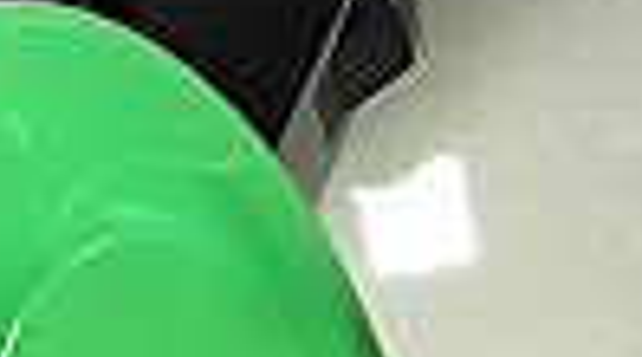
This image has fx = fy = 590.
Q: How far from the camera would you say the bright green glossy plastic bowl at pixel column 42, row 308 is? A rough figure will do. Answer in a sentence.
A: The bright green glossy plastic bowl at pixel column 42, row 308 has a depth from the camera of 0.18 m.
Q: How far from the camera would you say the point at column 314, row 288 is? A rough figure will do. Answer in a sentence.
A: The point at column 314, row 288 has a depth from the camera of 0.12 m.
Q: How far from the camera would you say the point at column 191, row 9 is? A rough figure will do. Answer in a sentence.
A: The point at column 191, row 9 has a depth from the camera of 0.46 m.
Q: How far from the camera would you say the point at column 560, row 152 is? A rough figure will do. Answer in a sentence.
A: The point at column 560, row 152 has a depth from the camera of 0.73 m.
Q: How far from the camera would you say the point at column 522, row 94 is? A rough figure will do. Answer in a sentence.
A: The point at column 522, row 94 has a depth from the camera of 0.74 m.
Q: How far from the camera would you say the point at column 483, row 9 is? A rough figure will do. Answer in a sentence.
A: The point at column 483, row 9 has a depth from the camera of 0.74 m.
